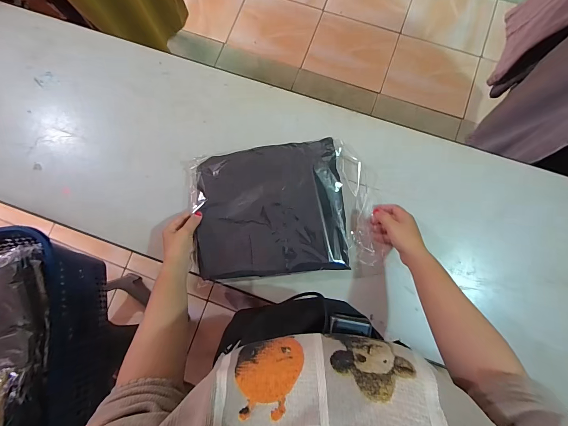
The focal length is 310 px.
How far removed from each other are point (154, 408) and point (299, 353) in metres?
0.168

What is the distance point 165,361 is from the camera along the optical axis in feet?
1.480

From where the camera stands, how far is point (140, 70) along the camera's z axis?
0.717 m

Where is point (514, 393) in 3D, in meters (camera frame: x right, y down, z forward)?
(0.241, 0.189, 0.324)

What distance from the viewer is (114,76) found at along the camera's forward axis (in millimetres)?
726

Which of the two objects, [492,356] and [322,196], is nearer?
[492,356]

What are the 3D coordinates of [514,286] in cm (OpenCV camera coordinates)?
(45.5, 14.6, 61.1)

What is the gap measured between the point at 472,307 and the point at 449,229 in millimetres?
256

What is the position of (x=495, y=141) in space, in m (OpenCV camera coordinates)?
(0.555, -0.186, 0.811)

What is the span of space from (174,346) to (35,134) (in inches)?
22.77

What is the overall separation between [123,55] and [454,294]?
84.6cm

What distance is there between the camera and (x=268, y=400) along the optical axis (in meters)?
0.271

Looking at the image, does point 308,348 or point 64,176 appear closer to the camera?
point 308,348

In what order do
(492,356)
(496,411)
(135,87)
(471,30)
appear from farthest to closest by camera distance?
(471,30)
(135,87)
(492,356)
(496,411)

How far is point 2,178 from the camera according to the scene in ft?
2.489

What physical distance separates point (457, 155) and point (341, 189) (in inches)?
10.43

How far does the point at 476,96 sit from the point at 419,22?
1.490ft

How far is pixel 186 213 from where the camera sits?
0.628 meters

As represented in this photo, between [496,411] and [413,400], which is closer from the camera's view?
[413,400]

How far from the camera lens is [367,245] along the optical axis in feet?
2.061

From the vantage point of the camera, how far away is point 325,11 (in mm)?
1517

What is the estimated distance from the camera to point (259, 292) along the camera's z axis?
0.635 m

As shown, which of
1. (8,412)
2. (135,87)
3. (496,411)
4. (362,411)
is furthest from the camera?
(135,87)
